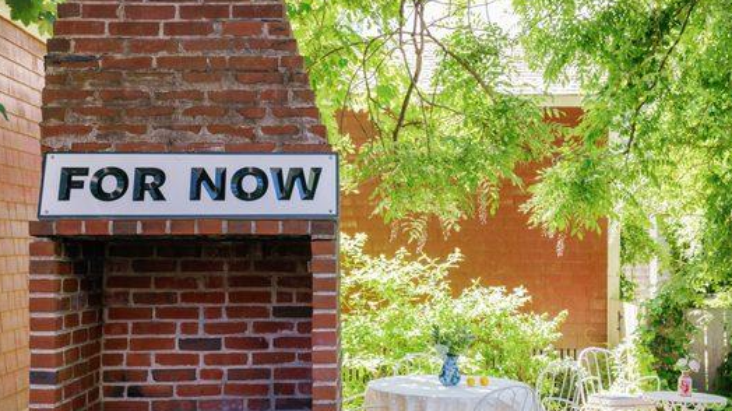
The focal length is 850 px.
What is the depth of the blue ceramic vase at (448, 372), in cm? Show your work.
Edges: (449, 354), (449, 386)
True span ~ 24.2 cm
Span in the image = 386 - 354 = 32 px
Distance = focal length * true span / span in the image = 850 * 24.2 / 32 = 642.8 cm
